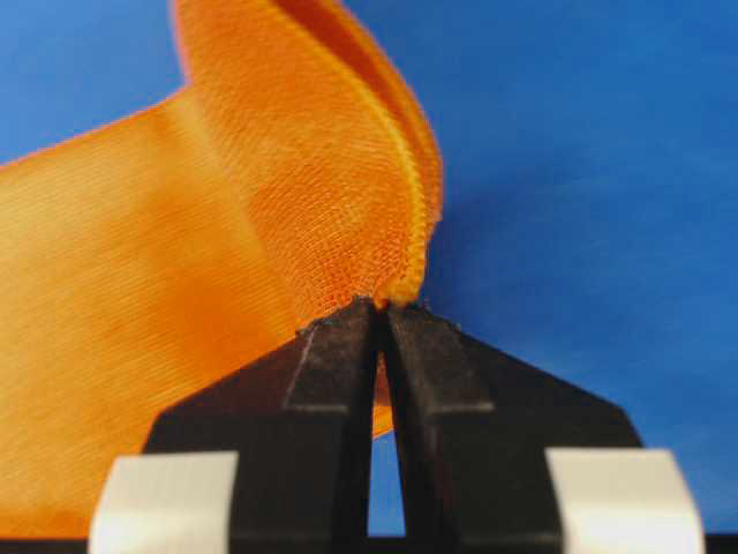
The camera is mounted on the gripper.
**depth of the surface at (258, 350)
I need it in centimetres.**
25.8

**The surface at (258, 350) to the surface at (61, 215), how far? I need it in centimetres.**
9.2

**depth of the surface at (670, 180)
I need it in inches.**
11.1

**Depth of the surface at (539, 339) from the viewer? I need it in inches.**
10.5

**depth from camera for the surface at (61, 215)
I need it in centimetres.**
27.7

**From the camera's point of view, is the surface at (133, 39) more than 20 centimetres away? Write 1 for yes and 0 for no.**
1

